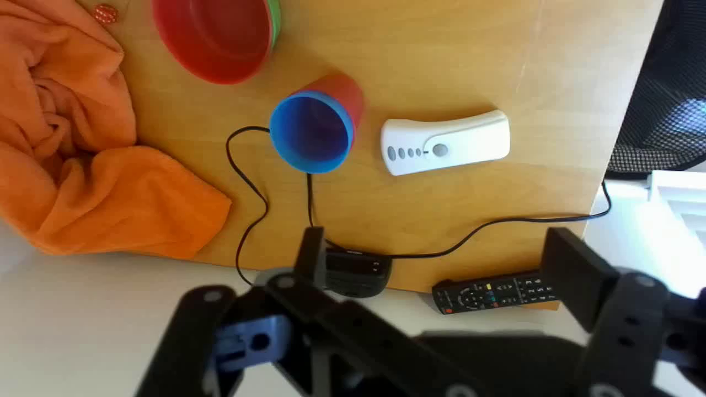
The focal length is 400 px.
Is the 70 mm finger gap too small to fit the white remote at column 447, row 143? True or false? False
which direction does the black remote at column 493, row 293 need to be dragged to reach the blue cup at column 312, row 132, right or left? left
The white remote at column 447, row 143 is the goal: which vertical direction on screen gets the black remote at column 493, row 293 there? up
